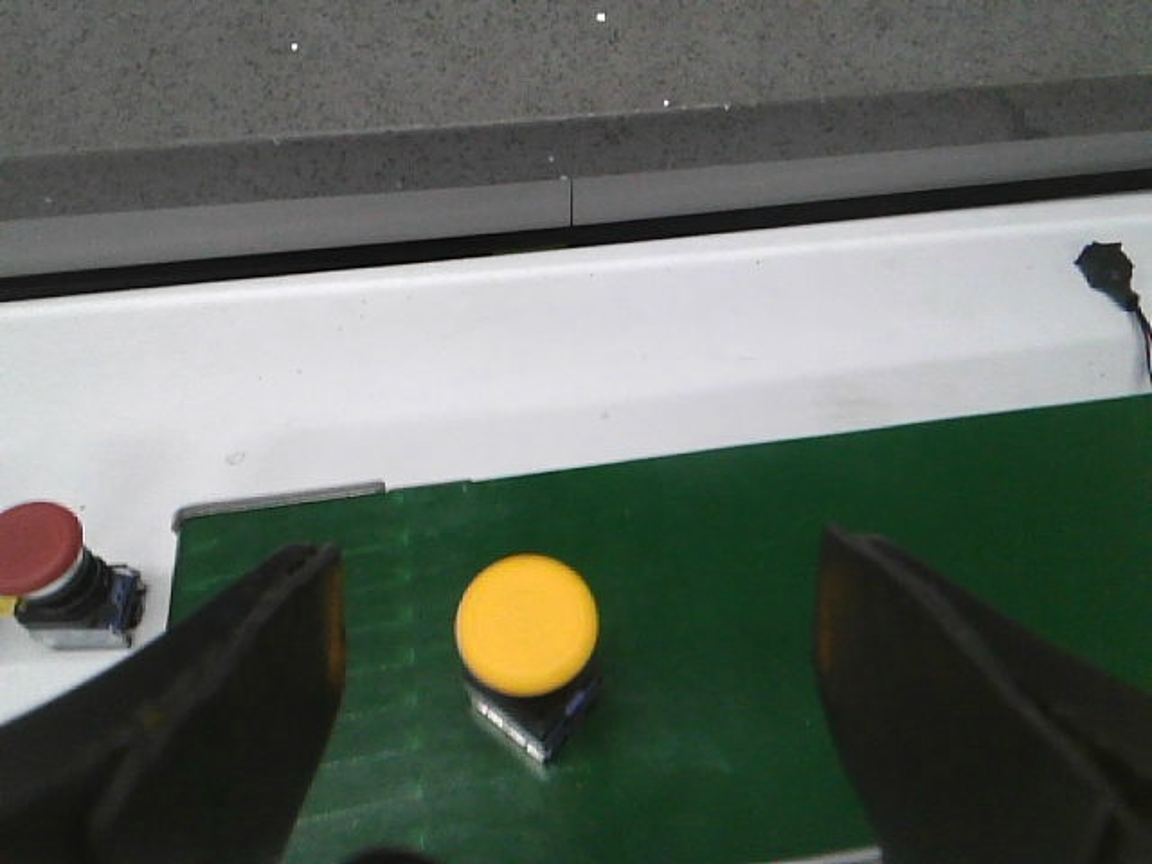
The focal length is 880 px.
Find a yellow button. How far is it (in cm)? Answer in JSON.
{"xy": [526, 616], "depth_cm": 23.6}
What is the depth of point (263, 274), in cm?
49.3
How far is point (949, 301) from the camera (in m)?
0.487
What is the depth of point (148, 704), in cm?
7.3
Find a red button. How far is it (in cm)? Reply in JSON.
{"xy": [42, 535], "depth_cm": 32.4}
